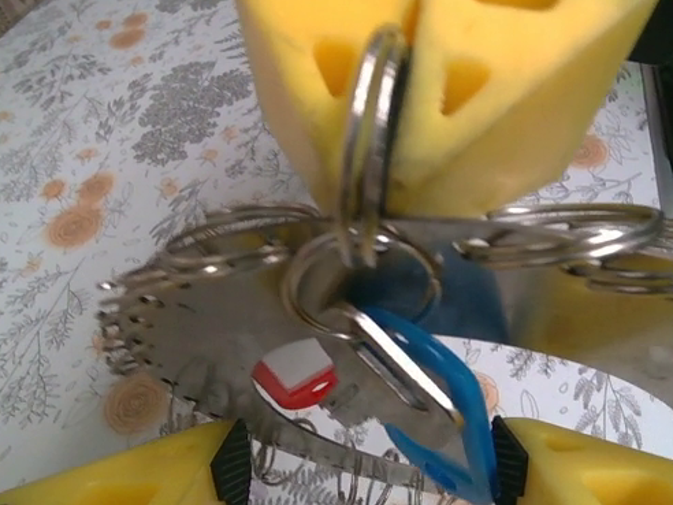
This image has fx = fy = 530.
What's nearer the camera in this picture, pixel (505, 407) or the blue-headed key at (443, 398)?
blue-headed key at (443, 398)

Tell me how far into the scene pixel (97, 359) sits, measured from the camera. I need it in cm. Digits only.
34.8

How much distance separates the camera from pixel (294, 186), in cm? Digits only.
42.0

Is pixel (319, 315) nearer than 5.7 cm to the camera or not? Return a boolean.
false

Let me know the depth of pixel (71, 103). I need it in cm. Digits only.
53.7

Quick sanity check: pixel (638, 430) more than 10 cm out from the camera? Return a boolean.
true

